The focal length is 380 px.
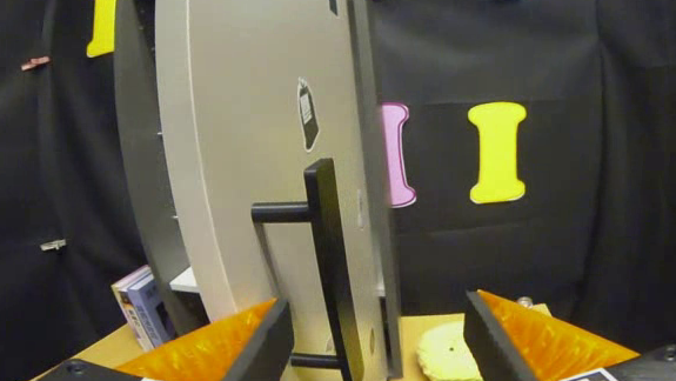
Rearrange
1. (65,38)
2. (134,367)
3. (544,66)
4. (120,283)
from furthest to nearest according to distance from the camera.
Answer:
(65,38), (544,66), (120,283), (134,367)

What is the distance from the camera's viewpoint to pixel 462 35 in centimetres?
89.5

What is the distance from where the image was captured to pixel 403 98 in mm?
965

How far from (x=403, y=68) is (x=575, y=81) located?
1.603ft

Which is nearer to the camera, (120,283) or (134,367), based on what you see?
(134,367)

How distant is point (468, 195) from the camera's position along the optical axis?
3.307ft

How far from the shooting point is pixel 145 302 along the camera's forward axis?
0.737 metres

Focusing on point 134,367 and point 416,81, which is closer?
point 134,367

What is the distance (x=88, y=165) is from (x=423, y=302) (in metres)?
1.181

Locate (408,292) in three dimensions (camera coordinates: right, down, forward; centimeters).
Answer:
(20.4, 35.5, 111.0)

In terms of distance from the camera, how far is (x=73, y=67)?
41.70 inches

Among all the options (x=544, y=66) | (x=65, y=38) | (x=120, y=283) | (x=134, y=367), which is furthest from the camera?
(x=65, y=38)

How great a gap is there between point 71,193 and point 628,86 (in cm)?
178.2

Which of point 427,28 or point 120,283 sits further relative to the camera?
point 427,28

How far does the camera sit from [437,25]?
2.944 feet

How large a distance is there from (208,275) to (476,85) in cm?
95.3

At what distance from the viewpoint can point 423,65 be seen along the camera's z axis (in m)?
0.933

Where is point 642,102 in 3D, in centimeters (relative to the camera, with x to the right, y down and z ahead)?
(77.8, -22.8, 73.8)

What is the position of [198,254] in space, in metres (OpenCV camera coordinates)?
(-0.053, 0.029, 0.140)

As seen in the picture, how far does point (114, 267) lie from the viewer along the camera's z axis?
116.9cm

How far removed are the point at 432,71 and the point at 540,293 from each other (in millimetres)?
837

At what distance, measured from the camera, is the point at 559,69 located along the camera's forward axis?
0.873 meters

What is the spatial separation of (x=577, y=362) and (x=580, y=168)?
1.053 meters
